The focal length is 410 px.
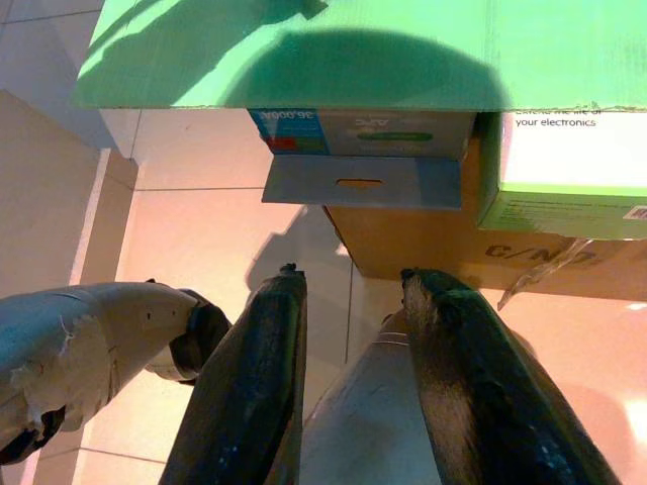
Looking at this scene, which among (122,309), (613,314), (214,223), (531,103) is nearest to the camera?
(531,103)

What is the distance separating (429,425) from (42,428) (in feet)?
0.714

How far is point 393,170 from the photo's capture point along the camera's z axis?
0.798 ft

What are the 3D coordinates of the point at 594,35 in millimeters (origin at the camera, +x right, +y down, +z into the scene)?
(121, -96, 179)

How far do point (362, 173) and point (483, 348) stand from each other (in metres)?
0.192

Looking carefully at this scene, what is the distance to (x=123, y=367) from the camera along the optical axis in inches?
11.06

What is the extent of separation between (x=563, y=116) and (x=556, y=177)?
2.8 centimetres

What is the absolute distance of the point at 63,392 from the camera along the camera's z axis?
8.73 inches

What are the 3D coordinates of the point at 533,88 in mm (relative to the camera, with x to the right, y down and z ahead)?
(93, -72, 180)

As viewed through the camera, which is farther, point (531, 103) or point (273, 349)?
point (531, 103)

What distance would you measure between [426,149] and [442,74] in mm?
49

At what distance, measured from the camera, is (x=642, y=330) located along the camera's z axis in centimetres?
63.2

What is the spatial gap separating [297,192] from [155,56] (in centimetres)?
11.4

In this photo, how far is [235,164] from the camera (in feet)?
2.798

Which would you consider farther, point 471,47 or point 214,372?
point 471,47

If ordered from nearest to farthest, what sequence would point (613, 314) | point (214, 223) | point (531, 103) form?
point (531, 103), point (613, 314), point (214, 223)

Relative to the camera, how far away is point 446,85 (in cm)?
18.8

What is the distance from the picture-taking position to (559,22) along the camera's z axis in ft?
0.602

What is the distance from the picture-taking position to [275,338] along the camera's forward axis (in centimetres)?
6.7

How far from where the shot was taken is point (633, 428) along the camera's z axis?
23.97 inches

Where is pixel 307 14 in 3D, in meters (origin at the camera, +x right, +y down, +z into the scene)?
(-0.011, -0.126, 0.214)

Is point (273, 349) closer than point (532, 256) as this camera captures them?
Yes

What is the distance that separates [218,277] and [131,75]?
615 millimetres
